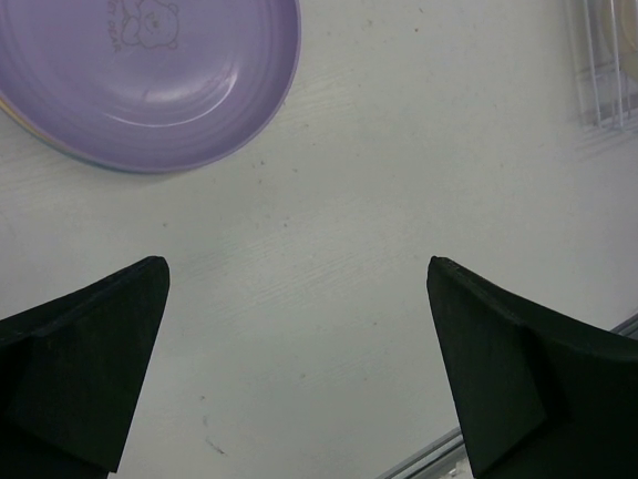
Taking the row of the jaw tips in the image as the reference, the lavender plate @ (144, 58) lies above it.
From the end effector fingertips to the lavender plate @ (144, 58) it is 8.7 inches.
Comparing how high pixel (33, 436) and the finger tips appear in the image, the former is lower.
